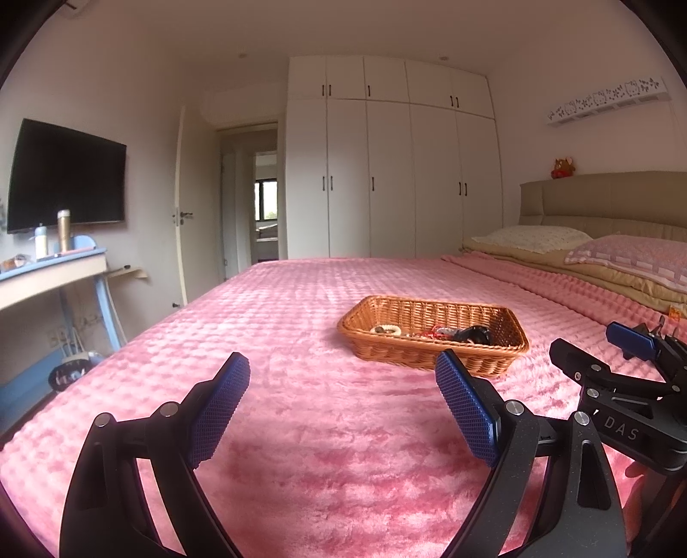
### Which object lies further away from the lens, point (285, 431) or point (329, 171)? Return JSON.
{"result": "point (329, 171)"}

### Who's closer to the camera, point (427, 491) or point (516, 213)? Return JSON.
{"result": "point (427, 491)"}

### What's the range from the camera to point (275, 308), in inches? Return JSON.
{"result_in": 25.5}

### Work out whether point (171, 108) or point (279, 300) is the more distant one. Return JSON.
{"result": "point (171, 108)"}

